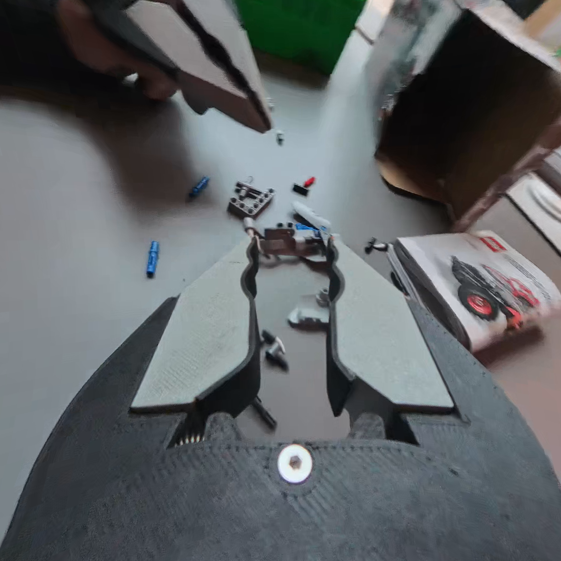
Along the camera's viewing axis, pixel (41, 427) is 5.5 inches out.
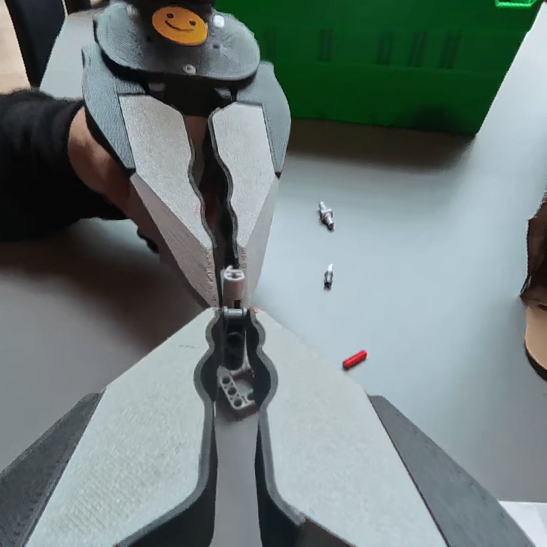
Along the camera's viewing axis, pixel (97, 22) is 8.1 inches out.
